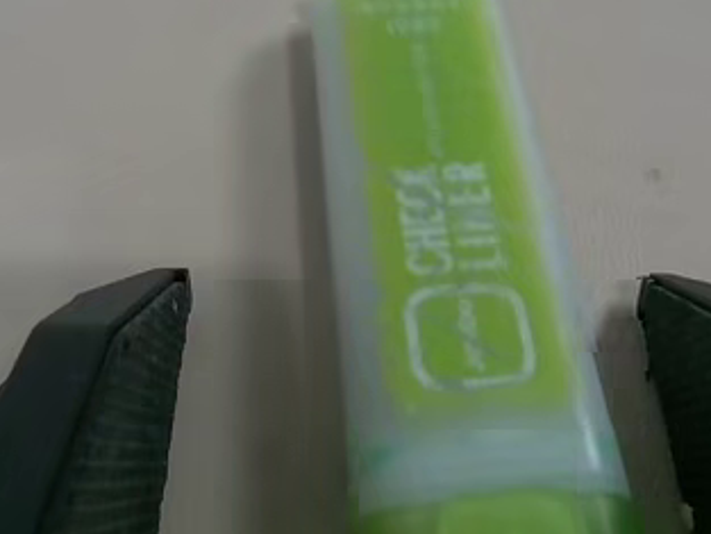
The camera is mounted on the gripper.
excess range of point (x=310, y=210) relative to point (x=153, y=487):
3 centimeters
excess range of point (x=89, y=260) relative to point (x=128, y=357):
3 centimeters
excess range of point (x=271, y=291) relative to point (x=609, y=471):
3 centimeters
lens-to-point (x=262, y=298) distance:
11 centimeters
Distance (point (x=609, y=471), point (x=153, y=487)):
4 centimeters
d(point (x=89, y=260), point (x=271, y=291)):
2 centimeters
